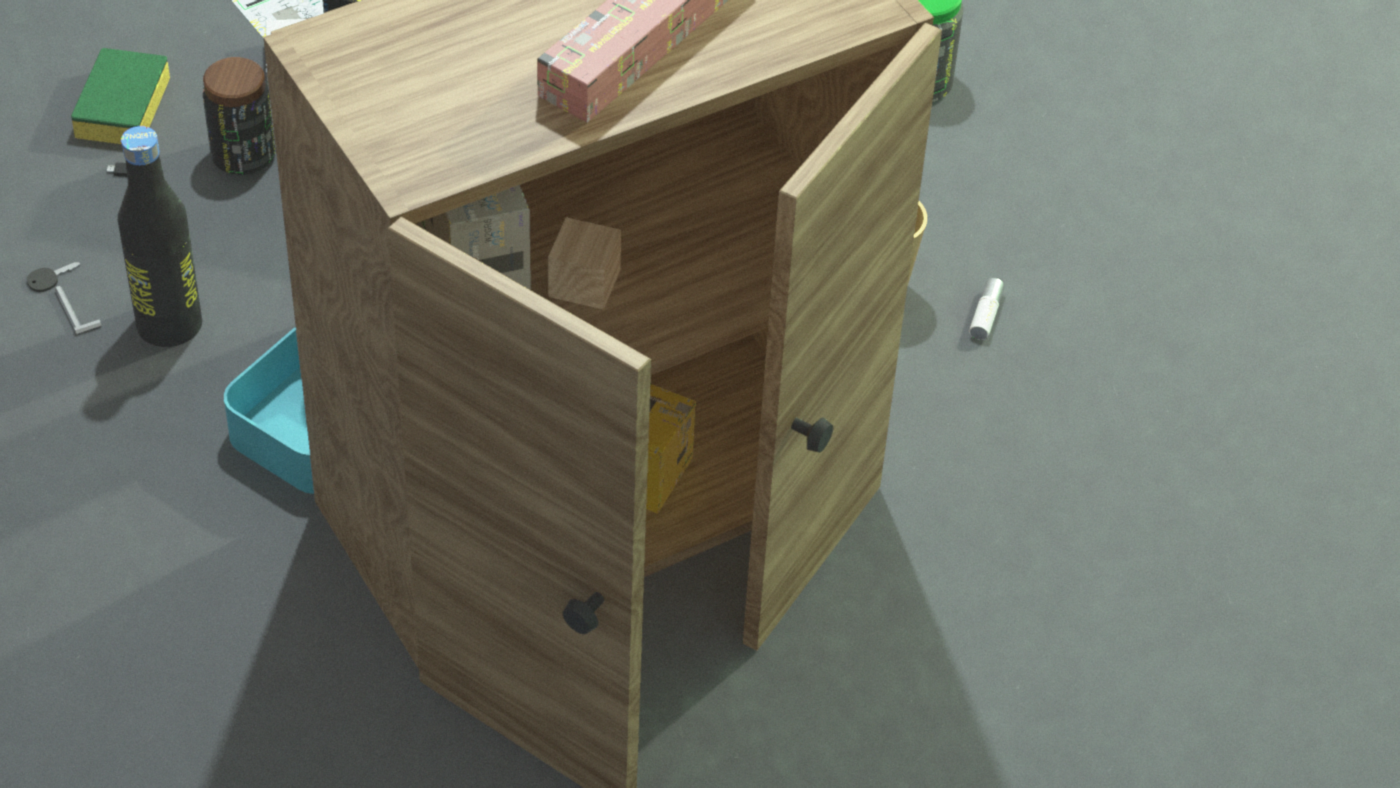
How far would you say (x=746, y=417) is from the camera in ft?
7.95

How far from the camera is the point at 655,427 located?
90.90 inches

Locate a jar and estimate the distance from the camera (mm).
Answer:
(238, 116), 2558 mm

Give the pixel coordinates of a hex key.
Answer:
[72,315]

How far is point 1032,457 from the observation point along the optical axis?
95.38 inches

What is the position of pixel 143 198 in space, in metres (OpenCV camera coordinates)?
(-0.480, -0.169, 2.349)

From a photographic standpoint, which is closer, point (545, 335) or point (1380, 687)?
point (545, 335)

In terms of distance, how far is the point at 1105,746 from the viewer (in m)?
2.22

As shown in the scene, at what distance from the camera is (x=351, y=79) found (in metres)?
1.94

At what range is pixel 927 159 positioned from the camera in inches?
105.16

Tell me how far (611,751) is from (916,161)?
0.51 m

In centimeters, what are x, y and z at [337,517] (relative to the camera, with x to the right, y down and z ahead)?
(-30.7, 10.5, 230.7)

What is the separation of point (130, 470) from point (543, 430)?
634 mm

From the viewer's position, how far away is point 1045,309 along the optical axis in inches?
100.12

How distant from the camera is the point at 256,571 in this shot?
230.8 centimetres

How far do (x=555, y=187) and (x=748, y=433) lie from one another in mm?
313

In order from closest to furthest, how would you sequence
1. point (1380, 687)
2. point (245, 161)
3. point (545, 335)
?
point (545, 335)
point (1380, 687)
point (245, 161)

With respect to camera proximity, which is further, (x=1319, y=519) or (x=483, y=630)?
(x=1319, y=519)

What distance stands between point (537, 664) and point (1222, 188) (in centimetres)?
94.4
